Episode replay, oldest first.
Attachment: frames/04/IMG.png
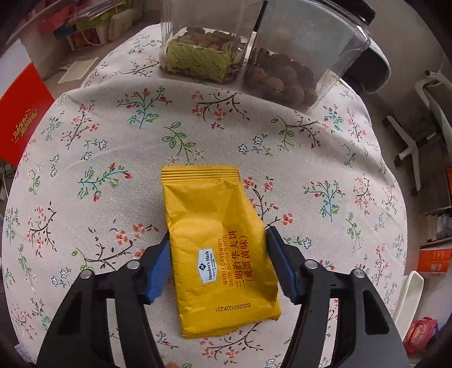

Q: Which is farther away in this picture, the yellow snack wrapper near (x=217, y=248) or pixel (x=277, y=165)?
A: Pixel (x=277, y=165).
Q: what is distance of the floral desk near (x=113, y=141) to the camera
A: 127mm.
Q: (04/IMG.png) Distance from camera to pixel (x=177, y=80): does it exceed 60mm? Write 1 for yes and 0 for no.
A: 1
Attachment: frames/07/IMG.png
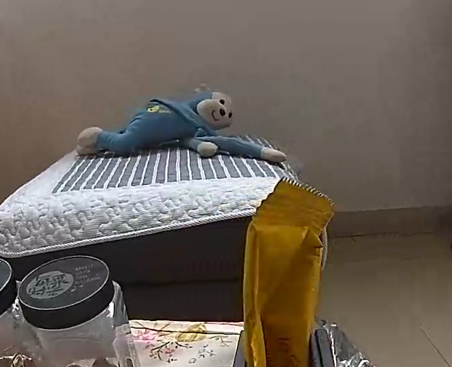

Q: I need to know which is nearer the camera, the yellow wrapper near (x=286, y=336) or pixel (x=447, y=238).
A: The yellow wrapper near (x=286, y=336).
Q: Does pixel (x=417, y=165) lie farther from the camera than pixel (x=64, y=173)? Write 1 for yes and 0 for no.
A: 1
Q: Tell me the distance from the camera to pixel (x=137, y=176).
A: 754mm.
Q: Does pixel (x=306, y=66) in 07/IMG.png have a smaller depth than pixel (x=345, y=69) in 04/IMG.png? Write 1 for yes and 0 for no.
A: 0
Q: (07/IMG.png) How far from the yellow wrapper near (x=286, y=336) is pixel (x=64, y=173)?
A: 785mm.
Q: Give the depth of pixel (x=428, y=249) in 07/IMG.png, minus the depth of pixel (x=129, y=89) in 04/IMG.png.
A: 1092mm.
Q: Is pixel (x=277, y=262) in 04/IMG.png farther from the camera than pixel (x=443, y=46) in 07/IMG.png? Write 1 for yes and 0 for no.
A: 0
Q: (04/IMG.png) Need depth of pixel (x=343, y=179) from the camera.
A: 161mm.
